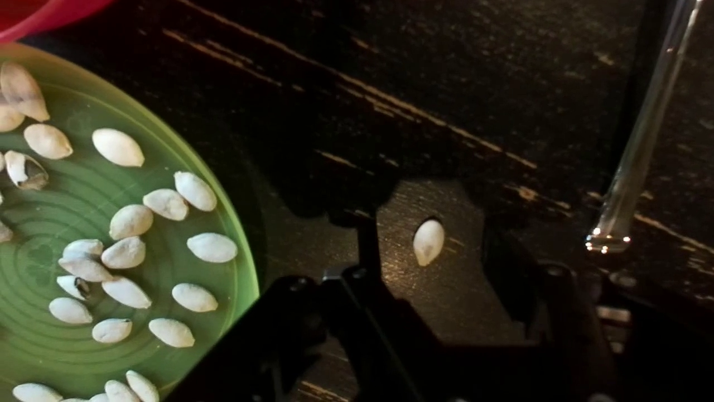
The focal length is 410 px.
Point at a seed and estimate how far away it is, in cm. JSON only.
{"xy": [429, 241], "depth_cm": 17.2}
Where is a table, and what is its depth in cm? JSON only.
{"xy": [419, 72], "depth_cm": 15.0}
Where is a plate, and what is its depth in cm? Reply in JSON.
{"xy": [161, 262], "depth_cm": 17.4}
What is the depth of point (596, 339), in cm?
8.8
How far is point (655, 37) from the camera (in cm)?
14.4
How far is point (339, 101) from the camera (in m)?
0.155
